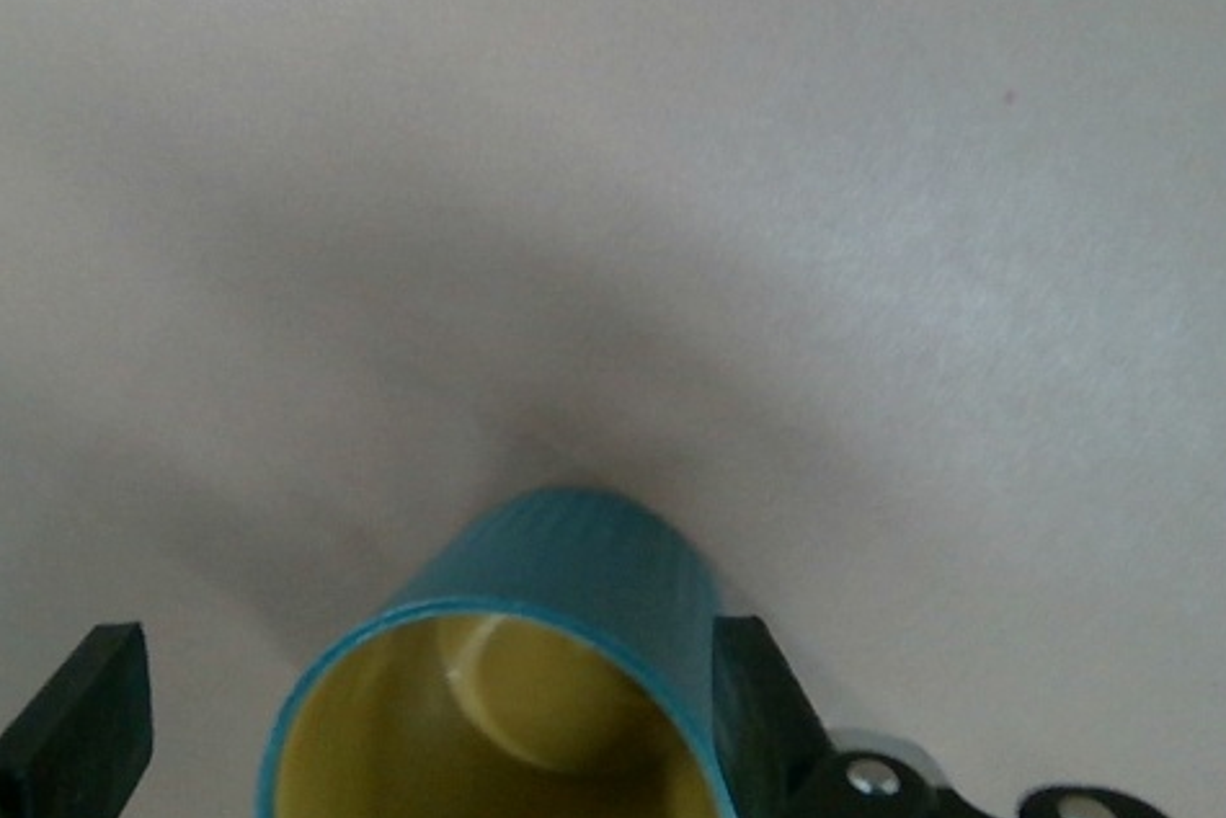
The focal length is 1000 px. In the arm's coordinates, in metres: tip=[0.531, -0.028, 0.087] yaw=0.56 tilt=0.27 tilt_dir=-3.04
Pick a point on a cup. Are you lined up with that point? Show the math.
Cup: at (556, 594)
Spot straight below the gripper: (538, 514)
Error right in the image ≈ 0.020 m
Error up in the image ≈ 0.007 m (as if seen from straight overhead; perspective puts the point's pixel below the landing spot)
Image right, in the arm's axes = (cos(yaw), sin(yaw)) = (cos(0.56), sin(0.56)) = (0.847, 0.531)
Image up, in the arm's axes = (-sin(yaw), cos(yaw)) = (-0.531, 0.847)
Move = error right * image right + error up * image up = 0.020 * (0.847, 0.531) + 0.007 * (-0.531, 0.847) = (0.013, 0.017) m
Target = tip + move = (0.531, -0.028) + (0.013, 0.017) = (0.544, -0.011) m
Length of the move = sqrt(0.013^2 + 0.017^2) = 0.021 m
Lined up (within 0.02 m)? 0.021 >= 0.02, so no
